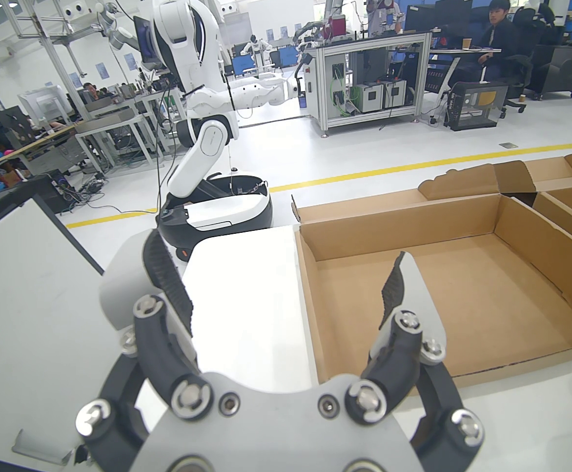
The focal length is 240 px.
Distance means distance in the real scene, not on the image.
From pixel column 306, row 82 to pixel column 140, row 177 it is two hundred forty-two centimetres.
From pixel column 229, row 43 to pixel column 378, row 21 it is three hundred twenty-two centimetres.
From pixel column 131, row 256 to pixel column 314, row 241 it is thirty centimetres.
